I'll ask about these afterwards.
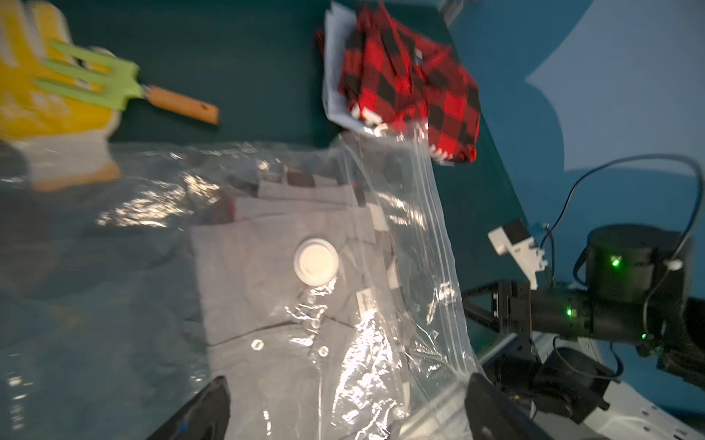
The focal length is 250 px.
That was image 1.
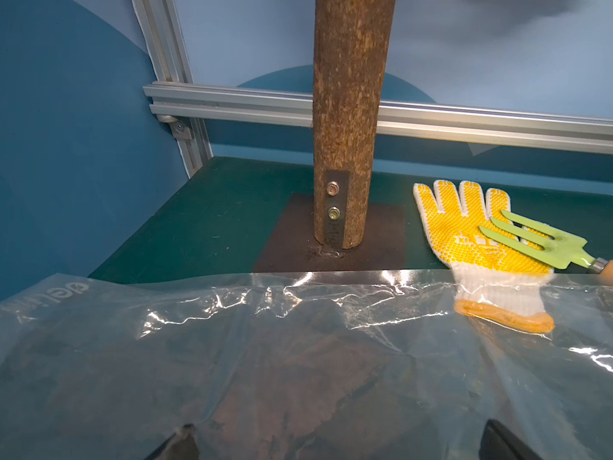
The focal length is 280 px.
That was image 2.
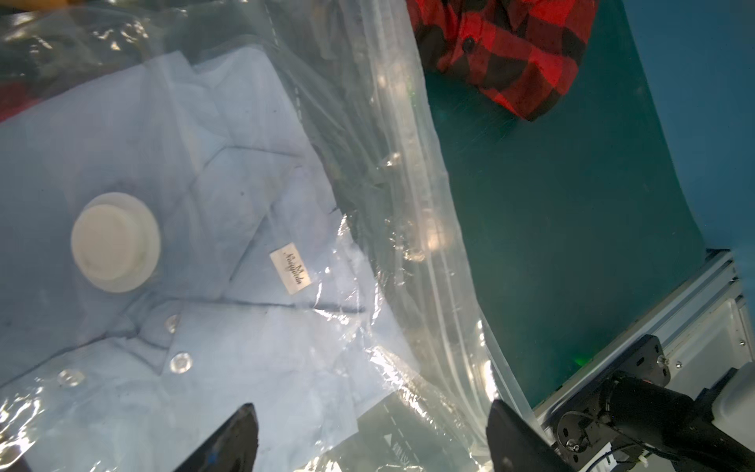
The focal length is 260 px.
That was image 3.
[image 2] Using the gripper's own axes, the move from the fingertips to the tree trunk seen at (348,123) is 0 cm to the right, 7 cm up and 16 cm forward.
